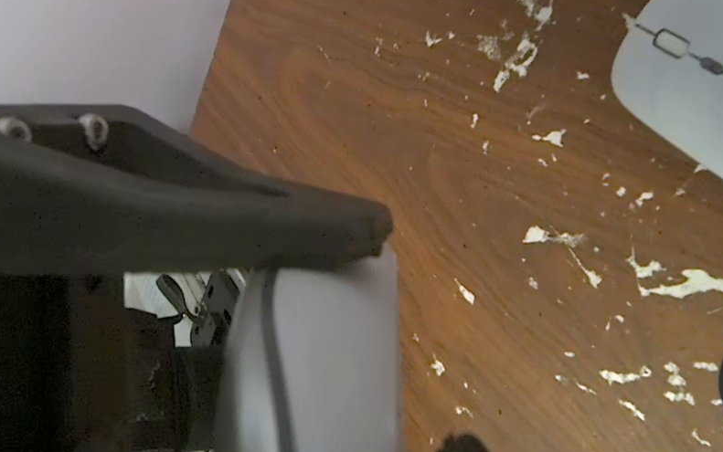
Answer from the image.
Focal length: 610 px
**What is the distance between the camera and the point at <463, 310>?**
33 centimeters

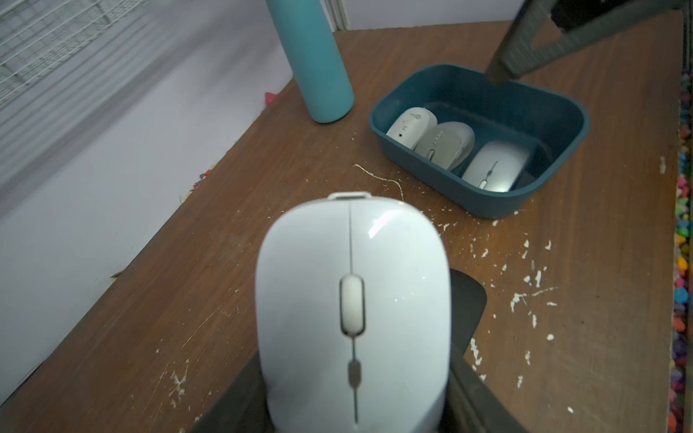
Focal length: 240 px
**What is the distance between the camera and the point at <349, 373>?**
7 centimeters

